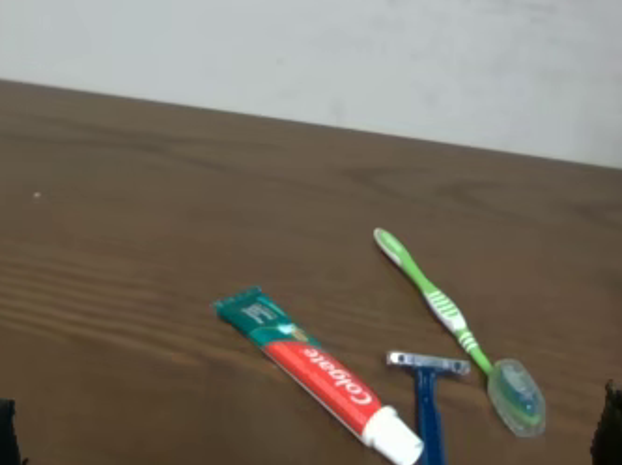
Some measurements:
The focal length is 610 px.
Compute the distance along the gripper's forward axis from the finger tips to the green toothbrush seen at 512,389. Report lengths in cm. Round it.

Still 17 cm.

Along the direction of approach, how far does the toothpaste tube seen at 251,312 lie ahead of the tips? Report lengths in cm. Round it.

Roughly 22 cm ahead of the tips.

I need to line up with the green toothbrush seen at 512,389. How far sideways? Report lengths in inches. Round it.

My estimate is 4 in right.

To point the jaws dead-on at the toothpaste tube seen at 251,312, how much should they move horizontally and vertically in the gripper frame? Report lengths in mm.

Shift 26 mm left and 134 mm down.

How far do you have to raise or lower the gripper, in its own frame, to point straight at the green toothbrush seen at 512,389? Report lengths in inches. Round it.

The gripper should go 6 in down.

